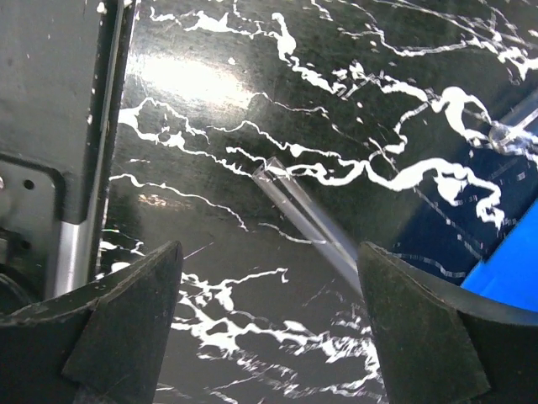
1. Of two statements, 'the blue bin at <505, 279> is left of the centre' and 'the blue bin at <505, 279> is right of the centre', which is true, the first or the second?
the second
2. Suppose a sheet of paper hides the photo's left half. Would most of the blue bin at <505, 279> be hidden?
no
